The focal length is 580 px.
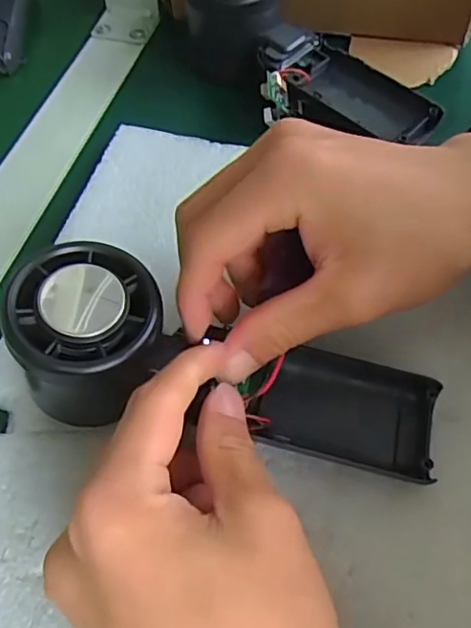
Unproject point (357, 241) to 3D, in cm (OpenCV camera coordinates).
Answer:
(4.0, -2.3, 19.0)

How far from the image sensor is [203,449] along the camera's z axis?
0.183 metres

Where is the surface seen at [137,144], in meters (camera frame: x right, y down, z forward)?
(-0.054, -0.093, 0.319)

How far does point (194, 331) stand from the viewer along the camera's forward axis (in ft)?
0.695

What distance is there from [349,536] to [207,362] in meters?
0.084

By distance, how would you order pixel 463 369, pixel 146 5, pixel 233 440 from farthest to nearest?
pixel 146 5
pixel 463 369
pixel 233 440

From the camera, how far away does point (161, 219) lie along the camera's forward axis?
0.958 ft

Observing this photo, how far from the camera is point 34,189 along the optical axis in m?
0.318

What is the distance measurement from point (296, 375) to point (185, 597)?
0.113 m

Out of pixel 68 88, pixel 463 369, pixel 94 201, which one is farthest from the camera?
pixel 68 88

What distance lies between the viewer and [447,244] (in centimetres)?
20.1

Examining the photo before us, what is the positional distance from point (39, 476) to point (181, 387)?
8.2cm

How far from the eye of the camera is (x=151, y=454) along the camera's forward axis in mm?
159

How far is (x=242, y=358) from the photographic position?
208 millimetres

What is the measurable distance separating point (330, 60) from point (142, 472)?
0.912 ft

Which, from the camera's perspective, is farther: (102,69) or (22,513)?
(102,69)

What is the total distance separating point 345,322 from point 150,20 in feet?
1.021

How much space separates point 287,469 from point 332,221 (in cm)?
9.8

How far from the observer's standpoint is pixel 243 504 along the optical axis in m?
0.158

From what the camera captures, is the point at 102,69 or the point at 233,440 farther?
the point at 102,69

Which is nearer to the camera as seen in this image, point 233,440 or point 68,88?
point 233,440

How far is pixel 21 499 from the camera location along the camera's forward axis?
0.215 metres

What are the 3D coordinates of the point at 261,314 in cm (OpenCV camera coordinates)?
(0.9, 0.0, 20.6)
